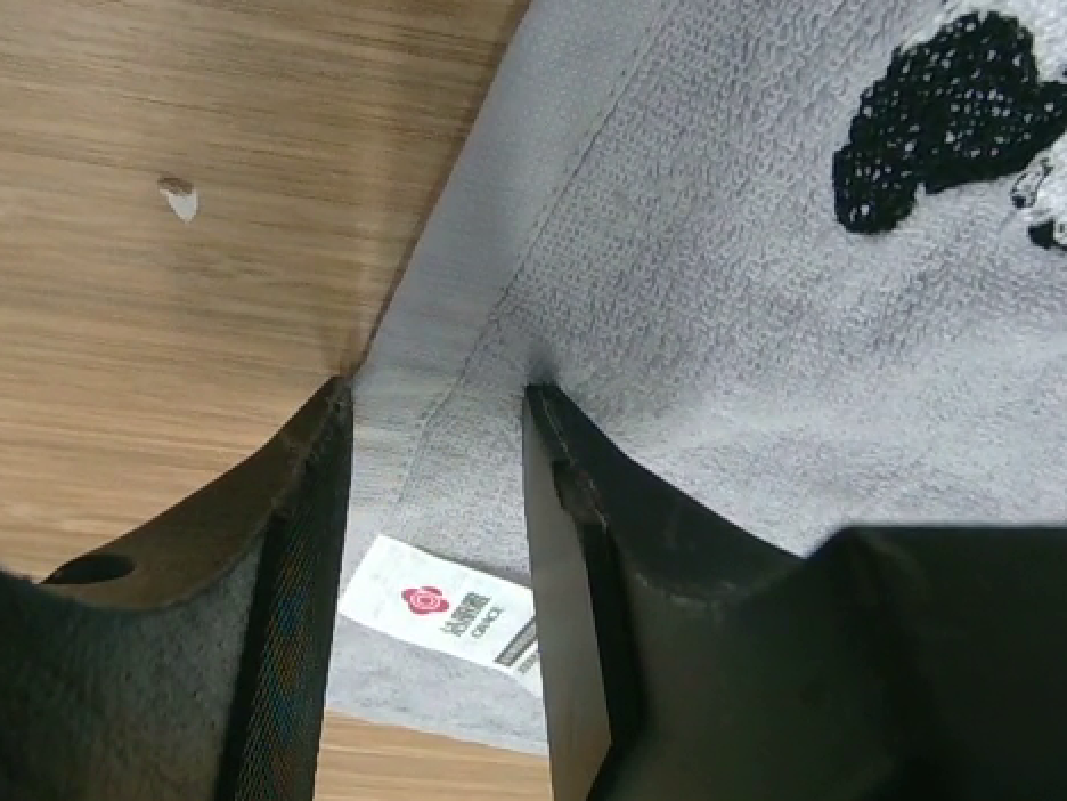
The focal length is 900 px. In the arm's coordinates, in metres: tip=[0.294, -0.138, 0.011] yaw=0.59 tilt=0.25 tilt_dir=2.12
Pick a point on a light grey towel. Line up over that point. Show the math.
Light grey towel: pixel (842, 286)
Going straight down, the gripper lands at: (442, 386)
Offset right in the picture ≈ 0.062 m
Offset up in the picture ≈ 0.023 m
Picture right, in the arm's axes = (cos(yaw), sin(yaw)) = (cos(0.59), sin(0.59)) = (0.831, 0.556)
Picture up, in the arm's axes = (-sin(yaw), cos(yaw)) = (-0.556, 0.831)
Move = offset right × picture right + offset up × picture up = 0.062 × (0.831, 0.556) + 0.023 × (-0.556, 0.831) = (0.039, 0.054) m
Goal = tip + move = (0.294, -0.138) + (0.039, 0.054) = (0.333, -0.084) m
Length of the move = √(0.039² + 0.054²) = 0.067 m
Lined up before moving (within 0.02 m)? 0.067 ≥ 0.02, so no
